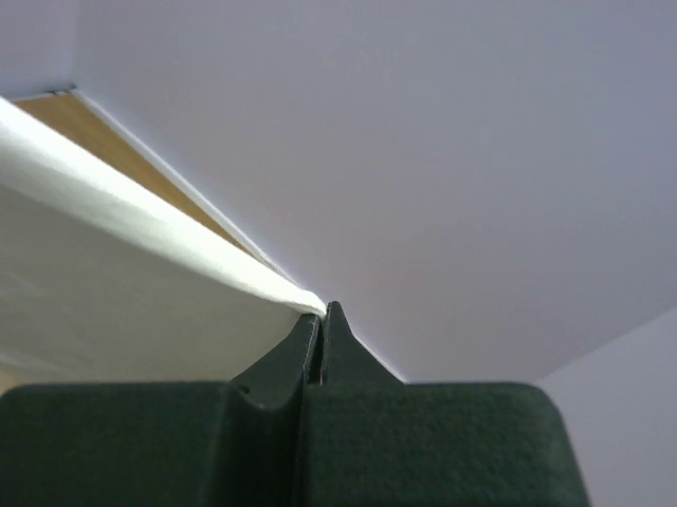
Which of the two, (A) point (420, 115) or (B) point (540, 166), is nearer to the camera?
(B) point (540, 166)

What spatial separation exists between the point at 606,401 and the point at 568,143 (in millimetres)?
372

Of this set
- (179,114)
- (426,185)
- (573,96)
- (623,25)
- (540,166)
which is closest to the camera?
(623,25)

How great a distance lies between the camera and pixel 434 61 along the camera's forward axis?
60.2cm

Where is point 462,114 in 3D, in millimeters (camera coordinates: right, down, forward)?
(181, -211, 617)

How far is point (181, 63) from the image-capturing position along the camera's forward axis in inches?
31.88

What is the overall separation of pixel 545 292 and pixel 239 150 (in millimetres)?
629

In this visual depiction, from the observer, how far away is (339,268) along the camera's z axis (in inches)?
33.93

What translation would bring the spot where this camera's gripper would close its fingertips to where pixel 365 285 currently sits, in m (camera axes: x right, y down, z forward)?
(0.055, 0.042, 0.702)

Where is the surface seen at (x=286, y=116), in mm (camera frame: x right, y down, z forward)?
(-101, -254, 756)

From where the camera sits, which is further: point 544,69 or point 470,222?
point 470,222

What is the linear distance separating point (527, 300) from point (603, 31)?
0.405 metres

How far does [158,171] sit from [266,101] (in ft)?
1.073

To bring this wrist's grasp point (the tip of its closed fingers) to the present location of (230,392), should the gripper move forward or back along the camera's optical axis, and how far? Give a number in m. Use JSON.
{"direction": "back", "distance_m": 0.110}

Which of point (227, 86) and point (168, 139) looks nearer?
point (227, 86)

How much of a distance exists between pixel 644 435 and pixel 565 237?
281 mm

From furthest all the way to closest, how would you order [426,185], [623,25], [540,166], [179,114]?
[179,114]
[426,185]
[540,166]
[623,25]

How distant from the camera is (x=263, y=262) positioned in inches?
36.01

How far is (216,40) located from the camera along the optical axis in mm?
751

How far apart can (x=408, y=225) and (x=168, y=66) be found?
22.74 inches

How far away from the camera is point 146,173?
0.898 m

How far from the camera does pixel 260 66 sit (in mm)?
734

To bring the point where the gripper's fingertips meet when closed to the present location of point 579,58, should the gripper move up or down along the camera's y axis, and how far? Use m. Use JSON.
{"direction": "up", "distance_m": 0.271}

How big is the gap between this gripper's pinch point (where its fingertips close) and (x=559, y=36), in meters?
0.554

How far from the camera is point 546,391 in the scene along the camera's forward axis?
2.345 feet

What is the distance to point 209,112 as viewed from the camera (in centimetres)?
83.4

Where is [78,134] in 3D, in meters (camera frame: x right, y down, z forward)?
(-0.558, -0.258, 0.872)
